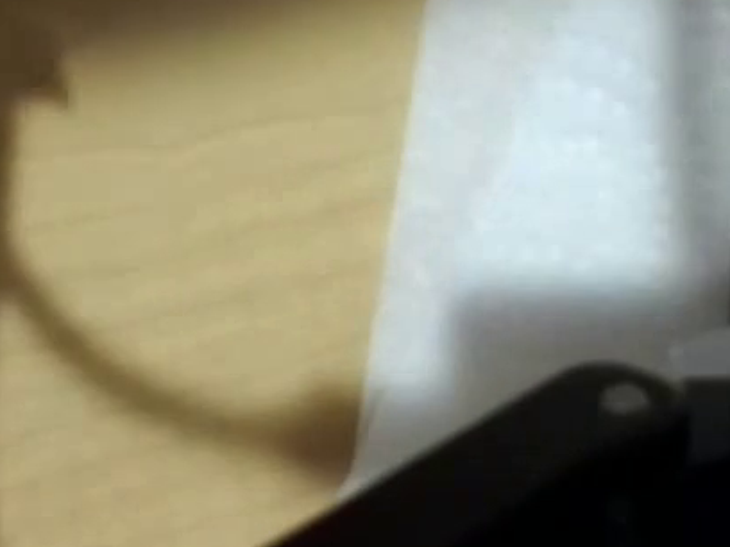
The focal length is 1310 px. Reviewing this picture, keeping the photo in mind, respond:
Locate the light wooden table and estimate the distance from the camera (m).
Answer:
(195,152), 0.206 m

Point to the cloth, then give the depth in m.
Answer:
(569, 117), 0.178 m

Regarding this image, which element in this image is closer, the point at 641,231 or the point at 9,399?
the point at 641,231

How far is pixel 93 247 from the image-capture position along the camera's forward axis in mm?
215

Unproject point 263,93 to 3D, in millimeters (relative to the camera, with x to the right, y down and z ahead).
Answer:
(-15, -27, 200)

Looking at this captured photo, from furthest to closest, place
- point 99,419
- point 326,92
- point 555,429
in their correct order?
1. point 99,419
2. point 326,92
3. point 555,429

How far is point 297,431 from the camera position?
20.4 cm

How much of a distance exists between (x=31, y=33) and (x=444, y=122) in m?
0.071

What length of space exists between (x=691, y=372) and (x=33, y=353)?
0.121m

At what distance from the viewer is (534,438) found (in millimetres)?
116

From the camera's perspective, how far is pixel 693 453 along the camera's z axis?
120 millimetres

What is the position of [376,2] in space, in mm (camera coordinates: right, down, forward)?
(2, -39, 190)

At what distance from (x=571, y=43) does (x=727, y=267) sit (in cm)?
3.7

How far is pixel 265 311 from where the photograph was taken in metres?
0.204

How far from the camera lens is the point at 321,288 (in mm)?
200

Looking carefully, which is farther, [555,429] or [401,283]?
[401,283]

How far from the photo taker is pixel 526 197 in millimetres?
182

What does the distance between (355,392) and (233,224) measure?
0.104ft

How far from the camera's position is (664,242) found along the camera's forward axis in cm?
17.4
